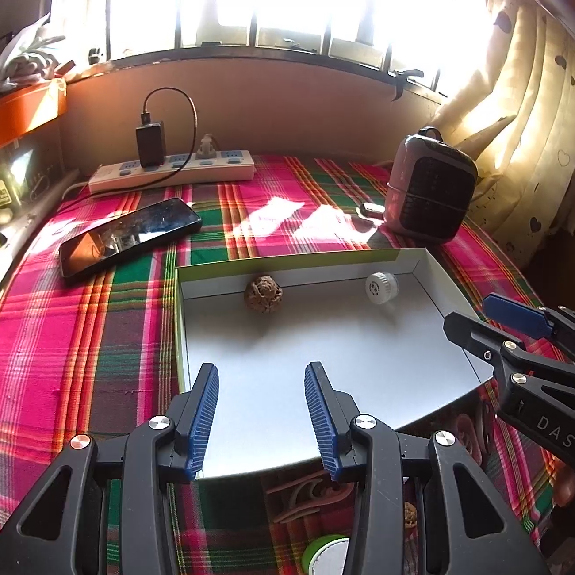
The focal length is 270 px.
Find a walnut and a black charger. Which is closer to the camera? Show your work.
Walnut: at (263, 294), depth ≈ 19.5 cm
Black charger: at (150, 144), depth ≈ 32.2 cm
Compare the depths: 19.5 < 32.2
Answer: walnut
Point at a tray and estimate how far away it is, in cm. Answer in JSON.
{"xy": [429, 261], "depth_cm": 23.5}
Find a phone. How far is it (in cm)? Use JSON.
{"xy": [130, 237], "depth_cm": 25.3}
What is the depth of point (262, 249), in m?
0.266
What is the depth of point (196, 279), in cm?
20.4
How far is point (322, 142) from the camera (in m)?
0.480
